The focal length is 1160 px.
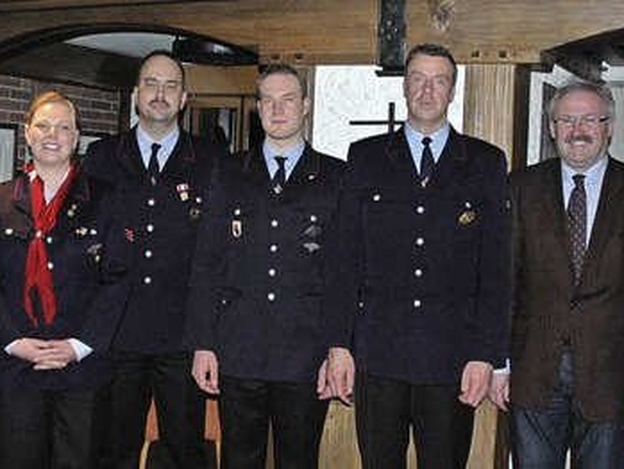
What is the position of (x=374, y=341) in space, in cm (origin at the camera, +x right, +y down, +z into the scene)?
(20, 34, 368)

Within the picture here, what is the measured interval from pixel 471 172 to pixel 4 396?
5.55 ft

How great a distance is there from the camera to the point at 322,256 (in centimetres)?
381

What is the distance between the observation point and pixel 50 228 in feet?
12.5

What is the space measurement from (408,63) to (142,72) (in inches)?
40.3

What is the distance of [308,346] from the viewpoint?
3.79 metres

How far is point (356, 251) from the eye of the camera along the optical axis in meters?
3.70

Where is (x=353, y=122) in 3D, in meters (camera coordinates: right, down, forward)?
(0.17, -0.47, 4.88)

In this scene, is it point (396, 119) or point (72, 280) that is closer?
point (72, 280)

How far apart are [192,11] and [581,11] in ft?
5.47

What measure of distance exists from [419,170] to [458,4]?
3.66 feet

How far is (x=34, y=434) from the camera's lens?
3788 millimetres

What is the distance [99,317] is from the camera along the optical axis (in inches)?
152

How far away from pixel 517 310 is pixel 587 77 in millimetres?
2791

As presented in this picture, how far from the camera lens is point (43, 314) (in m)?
3.80

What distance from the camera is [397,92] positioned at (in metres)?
4.82

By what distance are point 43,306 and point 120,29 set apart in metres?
1.93

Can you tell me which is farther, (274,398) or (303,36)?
(303,36)

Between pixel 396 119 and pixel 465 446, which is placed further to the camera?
pixel 396 119

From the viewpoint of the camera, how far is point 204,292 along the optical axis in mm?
3866

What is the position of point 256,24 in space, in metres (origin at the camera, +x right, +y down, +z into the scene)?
(-0.24, -0.90, 4.93)
